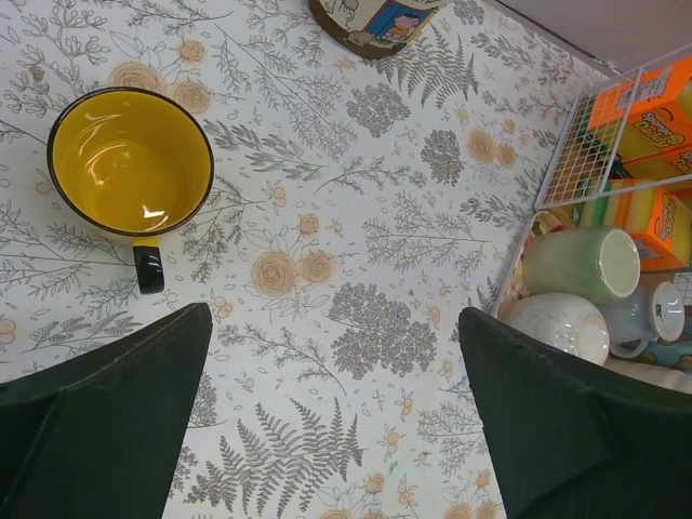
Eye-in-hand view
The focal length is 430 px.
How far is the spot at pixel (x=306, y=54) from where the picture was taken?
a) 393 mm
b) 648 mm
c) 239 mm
a)
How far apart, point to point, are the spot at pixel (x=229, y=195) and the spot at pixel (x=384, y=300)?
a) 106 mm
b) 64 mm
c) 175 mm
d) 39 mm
c)
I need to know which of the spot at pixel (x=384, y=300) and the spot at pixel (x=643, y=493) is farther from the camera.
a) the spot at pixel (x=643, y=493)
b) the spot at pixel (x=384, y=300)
b)
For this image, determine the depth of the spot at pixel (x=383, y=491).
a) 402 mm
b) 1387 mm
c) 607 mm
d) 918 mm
a)
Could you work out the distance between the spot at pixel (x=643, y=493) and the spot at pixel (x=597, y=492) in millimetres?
10 mm
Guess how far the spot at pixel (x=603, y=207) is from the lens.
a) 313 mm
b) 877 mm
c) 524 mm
c)
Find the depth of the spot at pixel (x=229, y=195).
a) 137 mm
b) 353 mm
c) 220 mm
b)
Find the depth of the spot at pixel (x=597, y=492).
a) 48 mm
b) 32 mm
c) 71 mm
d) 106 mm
c)
